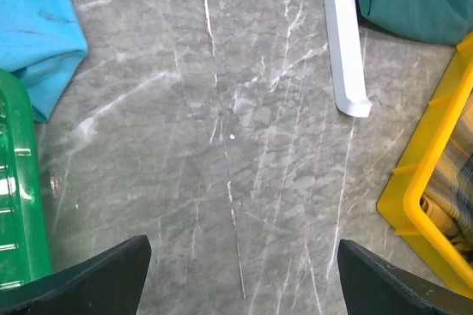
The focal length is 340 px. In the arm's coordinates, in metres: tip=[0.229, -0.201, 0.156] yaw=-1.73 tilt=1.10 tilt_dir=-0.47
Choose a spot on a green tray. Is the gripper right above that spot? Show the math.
Green tray: at (4, 208)
Going straight down, the gripper lands at: (159, 247)
Offset right in the image: about -0.104 m
Offset up in the image: about 0.025 m
Image right, in the arm's axes = (cos(yaw), sin(yaw)) = (cos(-1.73), sin(-1.73)) = (-0.159, -0.987)
Image up, in the arm's axes = (-sin(yaw), cos(yaw)) = (0.987, -0.159)
Move = offset right * image right + offset up * image up = -0.104 * (-0.159, -0.987) + 0.025 * (0.987, -0.159) = (0.041, 0.099) m
Target = tip + move = (0.229, -0.201) + (0.041, 0.099) = (0.270, -0.102) m
Distance to move = sqrt(0.041^2 + 0.099^2) = 0.107 m
Lined up (within 0.02 m)? 0.107 >= 0.02, so no
